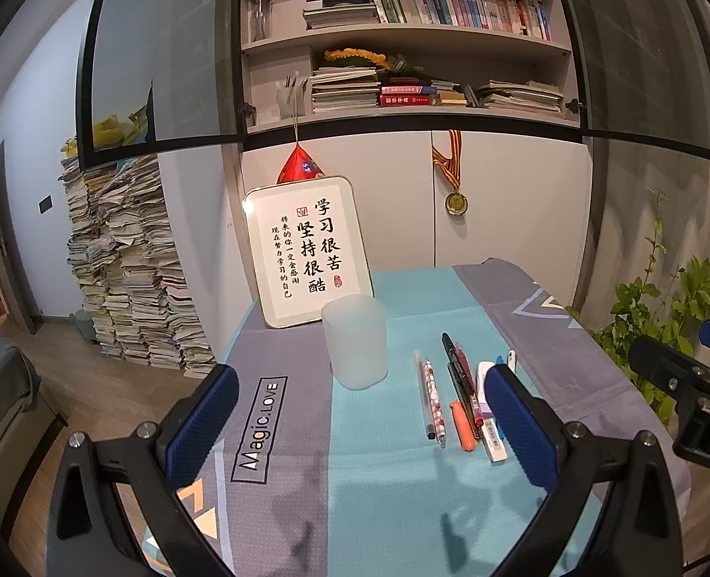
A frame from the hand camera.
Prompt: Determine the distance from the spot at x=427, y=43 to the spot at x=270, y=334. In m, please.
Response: about 0.928 m

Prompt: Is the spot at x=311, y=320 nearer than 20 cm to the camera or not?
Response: no

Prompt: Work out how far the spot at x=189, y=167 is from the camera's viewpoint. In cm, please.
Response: about 66.7 cm

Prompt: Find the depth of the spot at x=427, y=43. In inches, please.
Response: about 26.0 in

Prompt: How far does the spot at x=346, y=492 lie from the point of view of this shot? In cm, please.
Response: about 22.4 cm

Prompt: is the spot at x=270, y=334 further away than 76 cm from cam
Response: no

